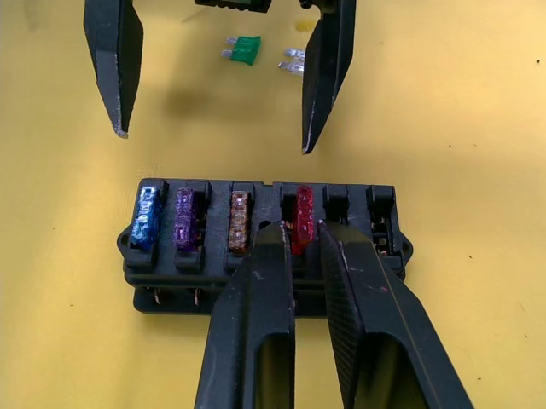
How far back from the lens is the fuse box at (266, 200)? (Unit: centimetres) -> about 11.8cm
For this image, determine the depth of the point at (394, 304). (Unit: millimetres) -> about 63mm
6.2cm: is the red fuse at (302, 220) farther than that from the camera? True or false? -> true
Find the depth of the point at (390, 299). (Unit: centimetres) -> about 6.4cm
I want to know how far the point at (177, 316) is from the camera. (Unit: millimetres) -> about 125mm
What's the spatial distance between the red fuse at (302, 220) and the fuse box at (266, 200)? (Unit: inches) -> about 0.6in
